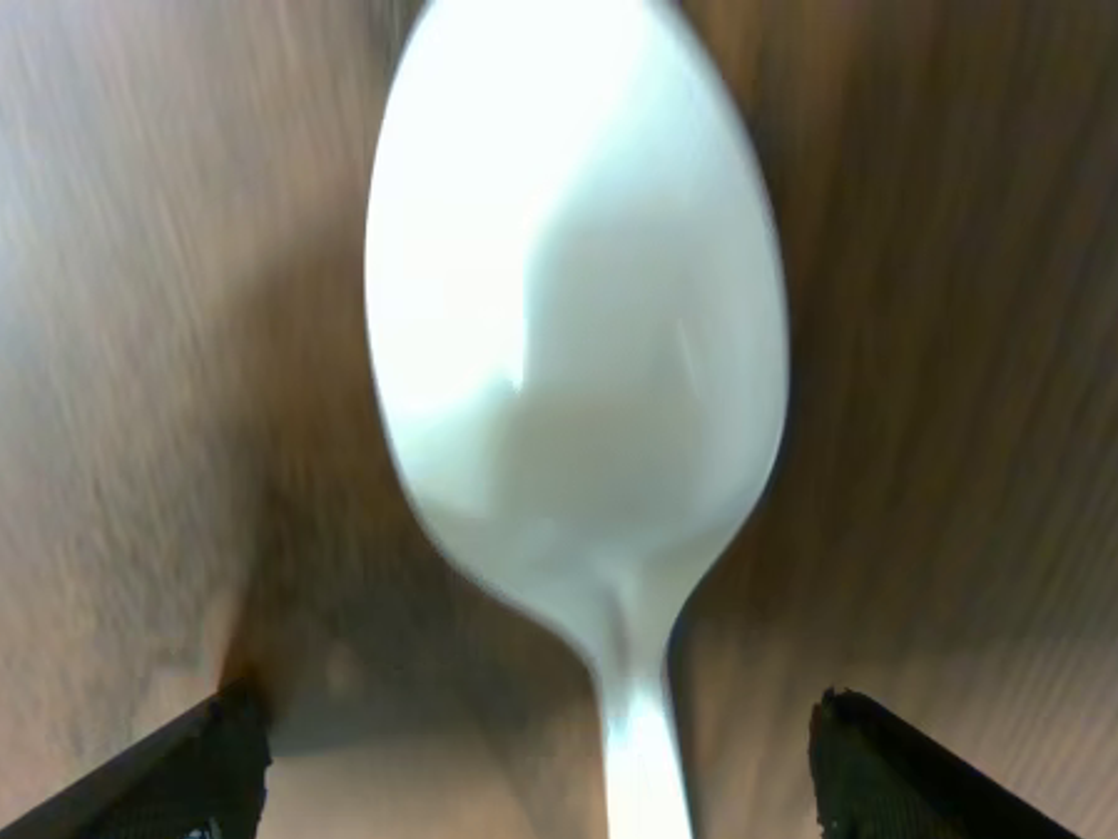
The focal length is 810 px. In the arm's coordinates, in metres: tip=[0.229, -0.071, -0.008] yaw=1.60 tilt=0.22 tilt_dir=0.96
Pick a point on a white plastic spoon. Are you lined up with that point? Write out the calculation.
White plastic spoon: at (581, 319)
Where the gripper would land: (512, 695)
Gap right in the picture ≈ 0.006 m
Gap up in the picture ≈ 0.052 m
Picture right, in the arm's axes = (cos(yaw), sin(yaw)) = (cos(1.60), sin(1.60)) = (-0.029, 1.000)
Picture up, in the arm's axes = (-sin(yaw), cos(yaw)) = (-1.000, -0.029)
Move = gap right × picture right + gap up × picture up = 0.006 × (-0.029, 1.000) + 0.052 × (-1.000, -0.029) = (-0.052, 0.004) m
Goal = tip + move = (0.229, -0.071) + (-0.052, 0.004) = (0.177, -0.067) m
Length of the move = √((-0.052)² + 0.004²) = 0.052 m
Lined up (within 0.02 m)? 0.052 ≥ 0.02, so no
